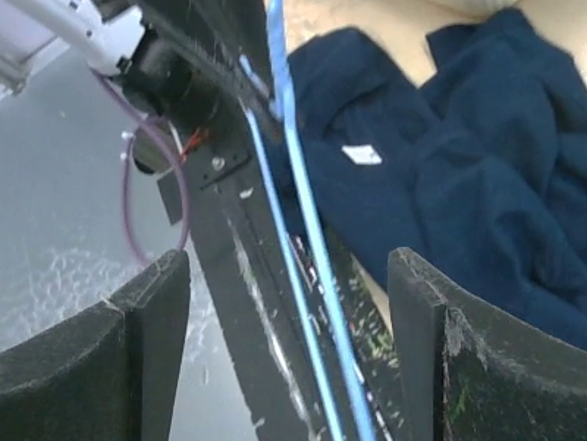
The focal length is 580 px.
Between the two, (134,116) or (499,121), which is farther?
(134,116)

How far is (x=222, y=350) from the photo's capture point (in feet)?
1.873

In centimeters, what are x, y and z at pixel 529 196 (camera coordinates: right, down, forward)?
(16.2, -1.7, 39.4)

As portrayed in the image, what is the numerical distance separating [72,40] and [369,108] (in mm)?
287

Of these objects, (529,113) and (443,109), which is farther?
(443,109)

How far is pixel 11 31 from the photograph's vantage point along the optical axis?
0.824 metres

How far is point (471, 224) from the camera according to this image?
0.422m

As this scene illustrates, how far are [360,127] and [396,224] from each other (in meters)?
0.121

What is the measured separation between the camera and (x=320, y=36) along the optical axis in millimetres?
632

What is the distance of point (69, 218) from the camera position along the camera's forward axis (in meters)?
0.726

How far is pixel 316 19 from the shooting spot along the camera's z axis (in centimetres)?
66.2

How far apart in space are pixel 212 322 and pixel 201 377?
0.053 m

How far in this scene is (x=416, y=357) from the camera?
11.5cm

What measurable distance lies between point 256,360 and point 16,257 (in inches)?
15.20

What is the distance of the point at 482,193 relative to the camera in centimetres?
41.4

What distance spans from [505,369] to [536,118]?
417 millimetres

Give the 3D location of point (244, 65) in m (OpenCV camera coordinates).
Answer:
(-0.020, -0.062, 0.228)

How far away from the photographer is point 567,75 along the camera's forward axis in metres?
0.477

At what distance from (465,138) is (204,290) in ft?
1.001

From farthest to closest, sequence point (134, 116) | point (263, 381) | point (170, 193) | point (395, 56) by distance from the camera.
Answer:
point (134, 116) → point (170, 193) → point (395, 56) → point (263, 381)

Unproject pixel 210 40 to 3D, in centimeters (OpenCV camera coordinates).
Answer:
(-3.2, -6.9, 21.7)

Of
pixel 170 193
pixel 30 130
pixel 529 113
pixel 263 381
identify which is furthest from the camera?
pixel 30 130
